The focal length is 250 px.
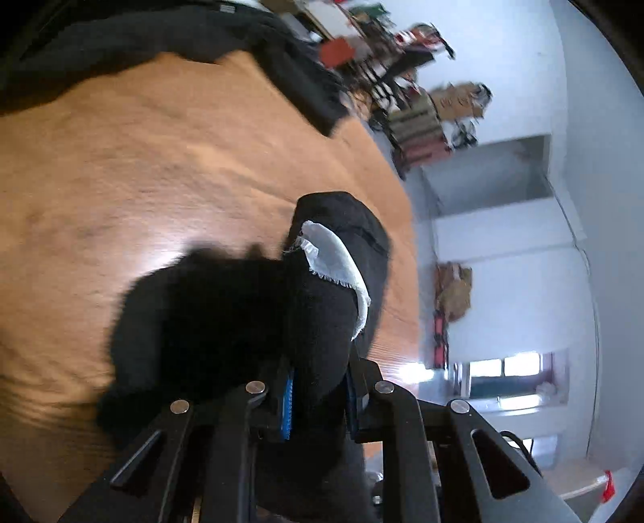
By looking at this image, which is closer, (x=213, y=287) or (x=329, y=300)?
(x=329, y=300)

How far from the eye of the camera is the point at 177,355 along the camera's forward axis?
11.9 centimetres

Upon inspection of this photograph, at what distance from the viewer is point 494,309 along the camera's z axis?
2989 mm

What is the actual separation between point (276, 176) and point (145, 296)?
0.542ft

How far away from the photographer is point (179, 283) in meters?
0.135

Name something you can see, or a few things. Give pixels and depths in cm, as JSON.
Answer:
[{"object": "white label", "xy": [342, 262], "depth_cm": 11.4}, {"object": "black garment", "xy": [322, 322], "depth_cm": 10.0}, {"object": "wooden table", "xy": [141, 181], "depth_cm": 11.9}]

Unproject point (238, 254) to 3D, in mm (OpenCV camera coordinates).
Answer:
(-61, -14, 178)

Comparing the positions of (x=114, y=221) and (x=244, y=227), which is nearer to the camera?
(x=114, y=221)

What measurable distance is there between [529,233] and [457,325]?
1.948 m

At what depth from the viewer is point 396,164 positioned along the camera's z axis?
8.346 feet

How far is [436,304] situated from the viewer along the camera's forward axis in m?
3.331

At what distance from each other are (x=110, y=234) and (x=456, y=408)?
177 mm

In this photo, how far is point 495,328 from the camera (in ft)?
9.596

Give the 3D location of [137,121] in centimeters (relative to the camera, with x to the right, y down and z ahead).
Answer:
(-12.8, -10.6, 11.2)

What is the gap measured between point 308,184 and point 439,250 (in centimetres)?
395.2

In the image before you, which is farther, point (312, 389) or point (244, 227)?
point (244, 227)

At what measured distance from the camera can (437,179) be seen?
11.714ft

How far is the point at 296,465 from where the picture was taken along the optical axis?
0.254 feet
